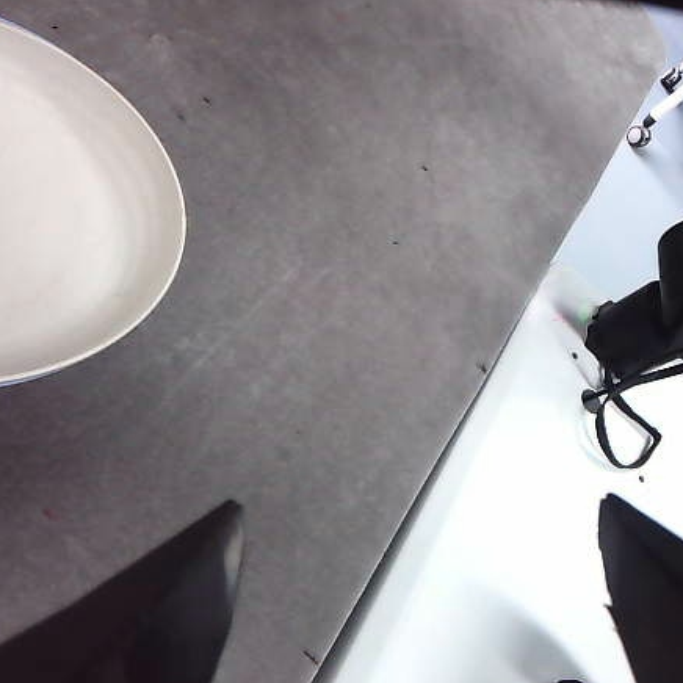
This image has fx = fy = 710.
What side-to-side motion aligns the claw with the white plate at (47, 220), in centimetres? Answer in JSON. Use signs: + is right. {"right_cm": -18.4}
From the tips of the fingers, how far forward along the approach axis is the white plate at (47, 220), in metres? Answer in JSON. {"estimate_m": 0.242}
